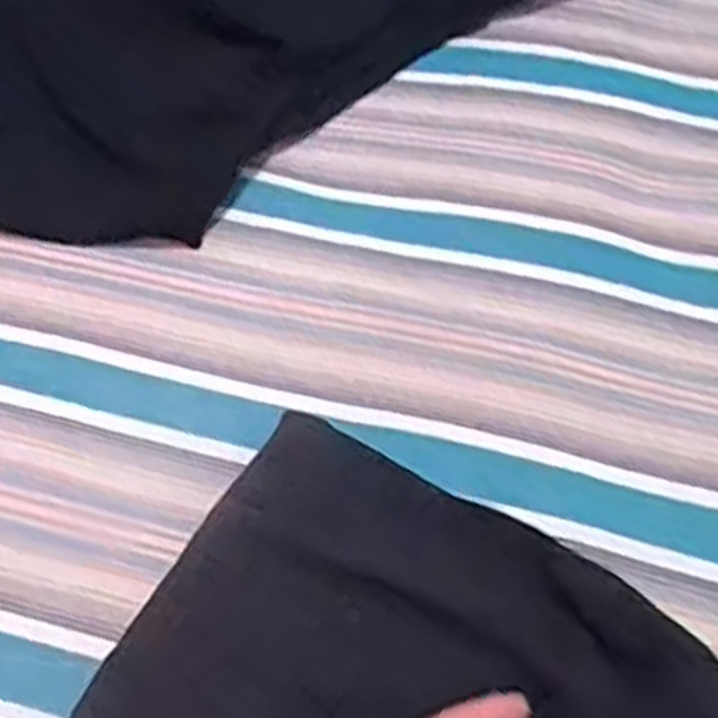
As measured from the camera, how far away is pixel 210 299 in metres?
0.650

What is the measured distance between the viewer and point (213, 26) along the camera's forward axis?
730mm

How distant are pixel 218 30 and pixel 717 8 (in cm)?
40.9

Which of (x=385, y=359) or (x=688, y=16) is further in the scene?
(x=688, y=16)

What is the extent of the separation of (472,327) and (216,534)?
221mm

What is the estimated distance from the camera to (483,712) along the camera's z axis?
15.20 inches

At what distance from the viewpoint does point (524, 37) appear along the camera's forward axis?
2.632 ft

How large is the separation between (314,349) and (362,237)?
0.091m

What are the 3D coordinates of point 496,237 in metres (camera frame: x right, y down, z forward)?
(0.092, -0.082, 0.701)

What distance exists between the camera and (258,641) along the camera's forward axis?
0.503m

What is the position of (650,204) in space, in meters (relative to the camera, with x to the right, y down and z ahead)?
(0.195, -0.105, 0.707)

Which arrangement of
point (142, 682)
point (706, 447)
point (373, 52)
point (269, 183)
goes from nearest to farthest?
point (142, 682), point (706, 447), point (269, 183), point (373, 52)

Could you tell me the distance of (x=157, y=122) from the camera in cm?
69.8

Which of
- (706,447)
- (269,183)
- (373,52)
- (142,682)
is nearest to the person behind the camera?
(142,682)

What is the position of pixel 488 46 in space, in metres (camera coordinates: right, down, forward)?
(0.099, -0.241, 0.794)

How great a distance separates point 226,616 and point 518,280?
300mm

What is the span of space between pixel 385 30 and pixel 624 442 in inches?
14.04

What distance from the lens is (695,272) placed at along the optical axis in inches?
26.93

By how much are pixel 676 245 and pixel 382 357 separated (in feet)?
0.691

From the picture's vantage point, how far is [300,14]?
2.465 ft

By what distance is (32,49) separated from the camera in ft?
2.312

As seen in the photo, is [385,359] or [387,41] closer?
[385,359]
